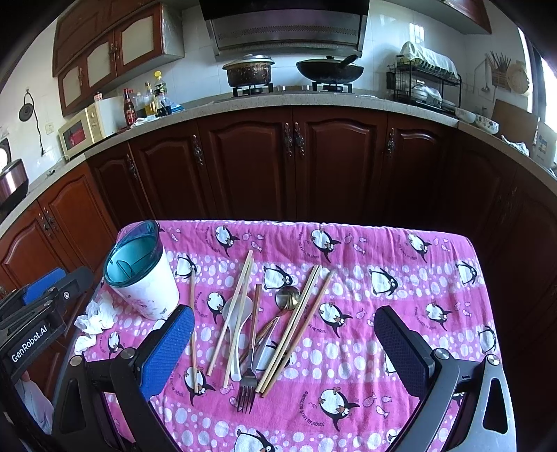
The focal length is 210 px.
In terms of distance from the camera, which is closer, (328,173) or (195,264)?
(195,264)

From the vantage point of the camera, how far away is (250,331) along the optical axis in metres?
0.30

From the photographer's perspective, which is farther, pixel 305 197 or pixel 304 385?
pixel 305 197

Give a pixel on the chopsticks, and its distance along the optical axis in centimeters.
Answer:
(232,313), 32.5 centimeters

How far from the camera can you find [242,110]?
2.337 feet

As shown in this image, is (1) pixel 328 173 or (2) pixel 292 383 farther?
(1) pixel 328 173

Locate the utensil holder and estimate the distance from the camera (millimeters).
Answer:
(141, 275), 256 millimeters

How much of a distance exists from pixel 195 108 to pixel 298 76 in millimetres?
731

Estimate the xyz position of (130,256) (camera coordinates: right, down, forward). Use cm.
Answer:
(-26.7, 1.7, 31.5)

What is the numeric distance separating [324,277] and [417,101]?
123.1 cm

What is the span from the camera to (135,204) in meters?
1.01

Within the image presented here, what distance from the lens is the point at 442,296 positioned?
30.0 cm

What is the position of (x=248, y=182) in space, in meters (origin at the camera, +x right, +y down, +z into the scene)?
(-0.149, -0.295, 0.941)

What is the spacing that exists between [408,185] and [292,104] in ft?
2.13

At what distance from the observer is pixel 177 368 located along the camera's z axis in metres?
0.26

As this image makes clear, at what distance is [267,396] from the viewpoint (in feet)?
0.75

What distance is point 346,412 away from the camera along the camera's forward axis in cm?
20.1

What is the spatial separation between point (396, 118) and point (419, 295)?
0.76 m

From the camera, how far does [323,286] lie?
0.35 meters
